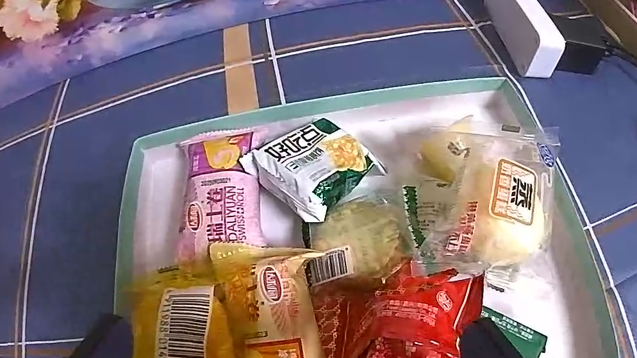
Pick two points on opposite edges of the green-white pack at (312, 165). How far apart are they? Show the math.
True span ≈ 5.7 cm
Edges: (287, 133), (340, 201)
Span in pixels = sqrt((340 - 287)^2 + (201 - 133)^2) = 86 px
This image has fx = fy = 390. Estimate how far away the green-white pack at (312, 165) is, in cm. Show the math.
Depth = focal length * true span / span in pixels = 390 * 5.7 / 86 = 25.8 cm
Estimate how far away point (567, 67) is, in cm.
28.7
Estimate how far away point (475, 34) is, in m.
0.327
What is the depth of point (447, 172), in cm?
23.3
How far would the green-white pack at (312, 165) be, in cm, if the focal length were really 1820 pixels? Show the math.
Depth = focal length * true span / span in pixels = 1820 * 5.7 / 86 = 120.6 cm
